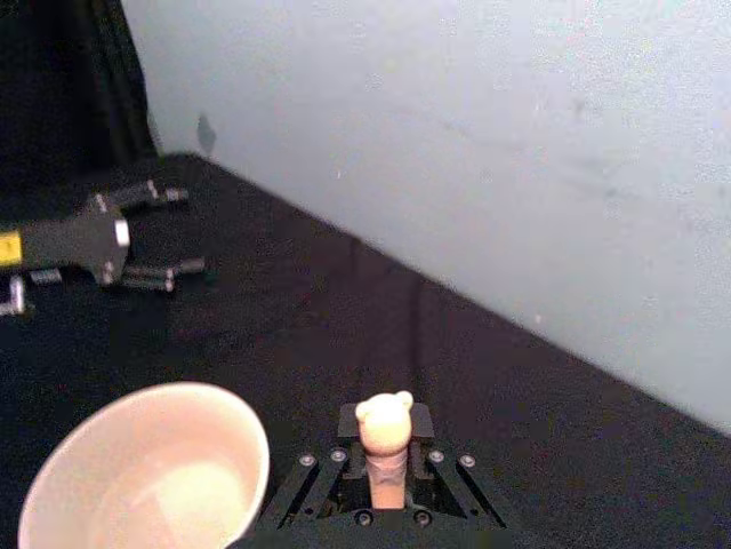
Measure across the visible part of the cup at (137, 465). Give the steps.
Actual span ≈ 13.2 cm
Edge pixels: (43, 465), (268, 465)
Span in the image = 268 - 43 = 225 px
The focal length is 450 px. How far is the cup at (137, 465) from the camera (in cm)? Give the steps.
Distance from the camera = focal length * actual span / span in the image = 450 * 13.2 / 225 = 26.4 cm
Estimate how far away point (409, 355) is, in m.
0.428
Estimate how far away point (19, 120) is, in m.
0.799
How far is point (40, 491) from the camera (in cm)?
25.0
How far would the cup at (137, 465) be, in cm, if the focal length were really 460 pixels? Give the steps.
Distance from the camera = focal length * actual span / span in the image = 460 * 13.2 / 225 = 27.0 cm
